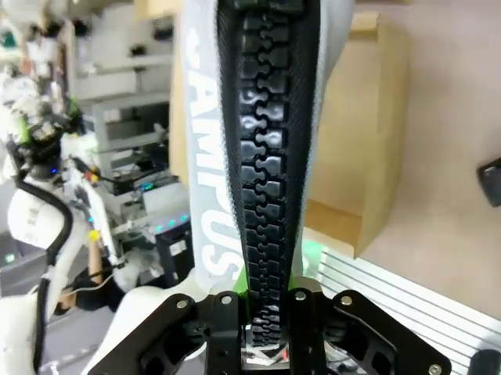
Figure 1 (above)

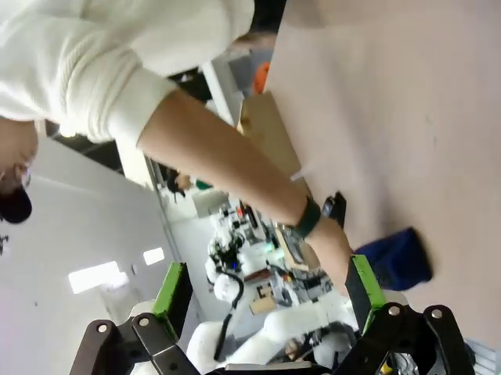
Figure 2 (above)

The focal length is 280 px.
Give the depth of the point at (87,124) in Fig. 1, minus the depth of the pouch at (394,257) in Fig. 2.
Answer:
1569 mm
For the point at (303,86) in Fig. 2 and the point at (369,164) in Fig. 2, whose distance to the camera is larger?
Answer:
the point at (303,86) in Fig. 2
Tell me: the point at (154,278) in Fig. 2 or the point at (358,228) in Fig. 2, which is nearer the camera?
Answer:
the point at (358,228) in Fig. 2
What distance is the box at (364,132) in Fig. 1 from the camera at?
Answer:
317 mm
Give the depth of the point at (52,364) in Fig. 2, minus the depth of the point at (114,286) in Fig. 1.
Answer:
-966 mm
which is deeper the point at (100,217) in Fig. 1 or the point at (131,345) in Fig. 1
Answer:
the point at (100,217) in Fig. 1
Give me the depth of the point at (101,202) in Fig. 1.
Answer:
1940 mm
